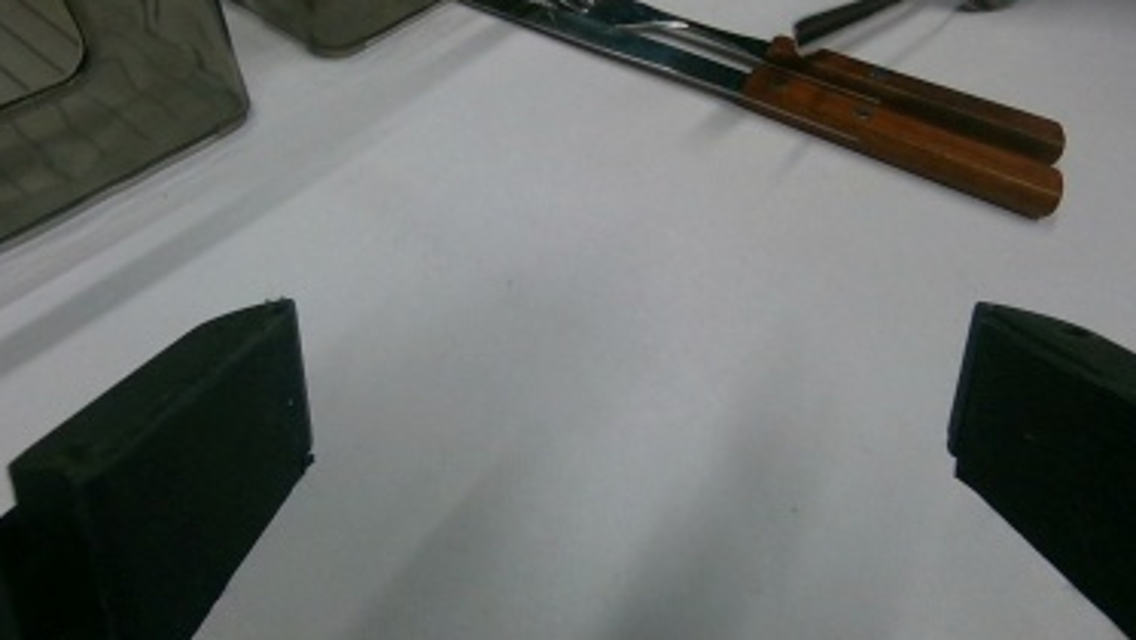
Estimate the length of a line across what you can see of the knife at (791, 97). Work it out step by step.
Physical span ≈ 18.1 cm
Opposite edges: (539, 3), (1058, 198)
Span in the image = √((1058 − 539)² + (198 − 3)²) = 554 px
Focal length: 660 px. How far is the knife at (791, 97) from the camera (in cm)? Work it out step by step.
Depth = focal length × physical span ÷ span in the image = 660 × 18.1 ÷ 554 = 21.6 cm
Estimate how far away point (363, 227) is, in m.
0.173
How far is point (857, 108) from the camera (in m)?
0.211
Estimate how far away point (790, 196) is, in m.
0.198
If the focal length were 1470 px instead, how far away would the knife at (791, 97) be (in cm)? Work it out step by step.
Depth = focal length × physical span ÷ span in the image = 1470 × 18.1 ÷ 554 = 48.0 cm
